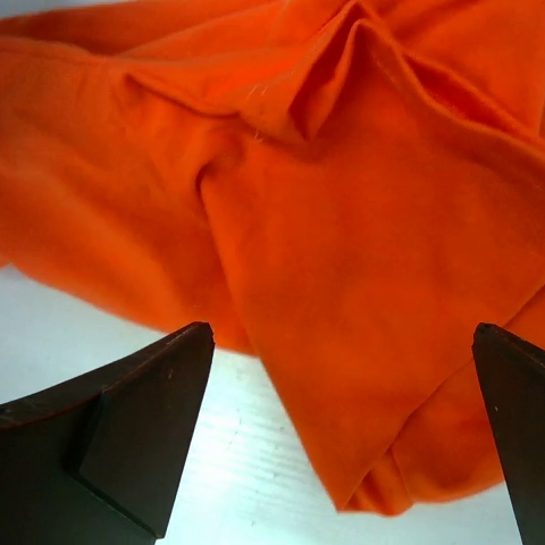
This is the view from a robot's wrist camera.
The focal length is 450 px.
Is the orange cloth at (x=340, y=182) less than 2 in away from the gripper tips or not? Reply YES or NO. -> NO.
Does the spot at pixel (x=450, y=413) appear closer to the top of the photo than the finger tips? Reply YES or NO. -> NO.
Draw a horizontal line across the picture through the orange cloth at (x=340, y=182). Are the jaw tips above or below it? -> Below.
